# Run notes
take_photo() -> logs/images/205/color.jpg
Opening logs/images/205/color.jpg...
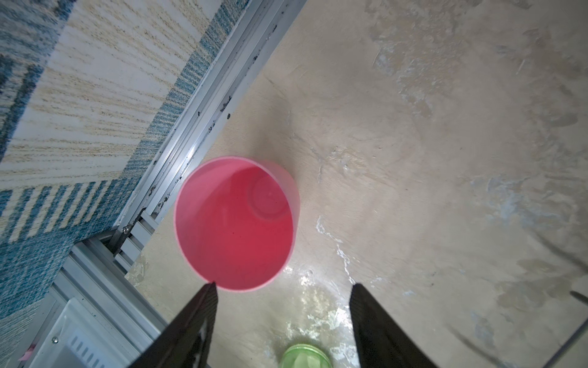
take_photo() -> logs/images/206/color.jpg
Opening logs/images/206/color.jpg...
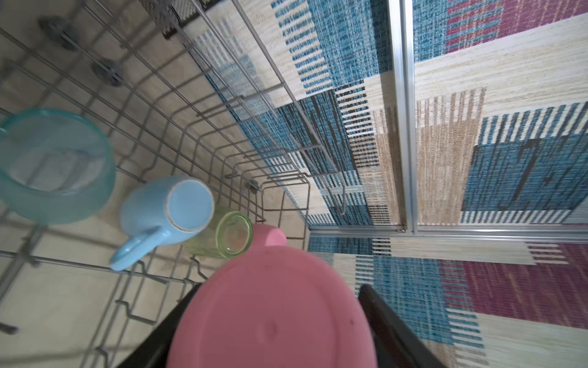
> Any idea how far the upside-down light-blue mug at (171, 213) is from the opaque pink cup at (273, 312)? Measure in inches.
7
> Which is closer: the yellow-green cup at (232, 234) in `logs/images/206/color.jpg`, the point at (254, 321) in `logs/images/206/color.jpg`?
point at (254, 321) in `logs/images/206/color.jpg`
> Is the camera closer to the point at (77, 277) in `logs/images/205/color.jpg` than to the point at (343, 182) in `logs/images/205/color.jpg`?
No.
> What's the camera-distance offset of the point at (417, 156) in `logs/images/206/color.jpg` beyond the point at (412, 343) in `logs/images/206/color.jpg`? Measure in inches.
18
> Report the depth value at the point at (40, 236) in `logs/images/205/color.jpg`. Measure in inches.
9
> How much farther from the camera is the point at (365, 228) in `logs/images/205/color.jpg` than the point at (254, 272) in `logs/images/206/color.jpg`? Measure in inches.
5
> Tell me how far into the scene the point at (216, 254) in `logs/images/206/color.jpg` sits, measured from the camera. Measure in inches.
11
